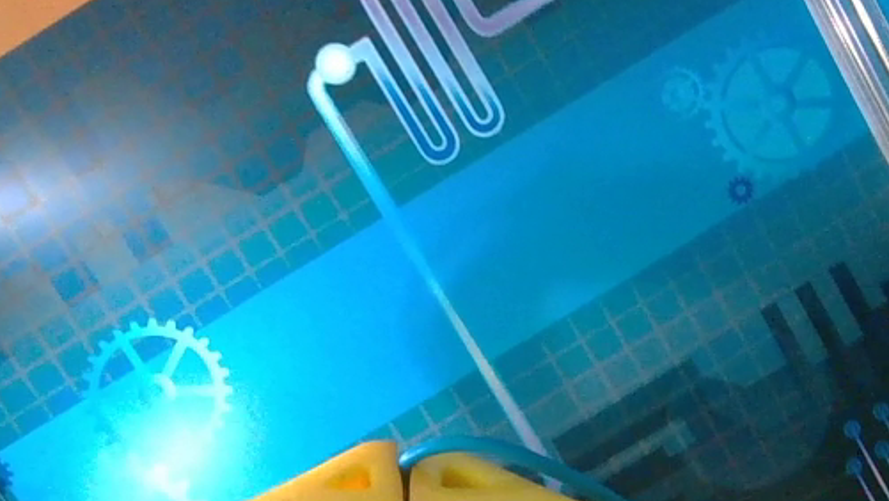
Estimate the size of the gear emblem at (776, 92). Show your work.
Real size ≈ 13.5 cm
Opposite edges: (724, 157), (807, 55)
Size in the image = √((807 - 724)² + (157 - 55)²) = 132 px
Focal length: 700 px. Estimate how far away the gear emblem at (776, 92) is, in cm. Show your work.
Distance = focal length · real size / size in the image = 700 · 13.5 / 132 = 71.6 cm
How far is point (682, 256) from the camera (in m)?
0.731
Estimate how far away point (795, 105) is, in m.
0.719
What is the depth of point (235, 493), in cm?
74.1
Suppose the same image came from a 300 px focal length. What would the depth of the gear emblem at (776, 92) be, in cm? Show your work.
Distance = focal length · real size / size in the image = 300 · 13.5 / 132 = 30.7 cm
